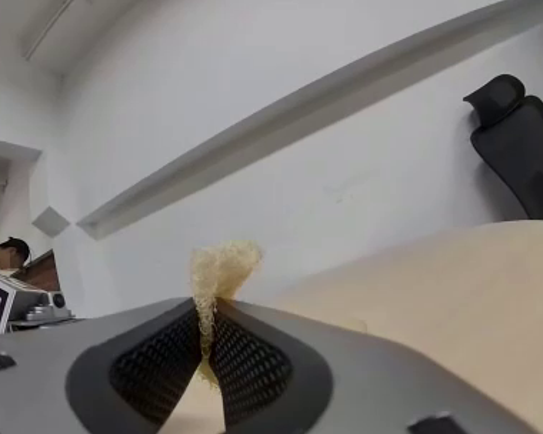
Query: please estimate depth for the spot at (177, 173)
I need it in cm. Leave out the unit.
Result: 104.0
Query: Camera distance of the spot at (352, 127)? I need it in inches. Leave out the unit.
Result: 35.7
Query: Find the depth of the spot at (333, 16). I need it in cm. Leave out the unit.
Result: 75.5
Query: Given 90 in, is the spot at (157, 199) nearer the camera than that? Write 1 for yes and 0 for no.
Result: 1
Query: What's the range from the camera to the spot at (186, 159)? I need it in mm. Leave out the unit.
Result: 944
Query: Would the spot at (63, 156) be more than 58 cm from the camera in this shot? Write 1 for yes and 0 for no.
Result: 1
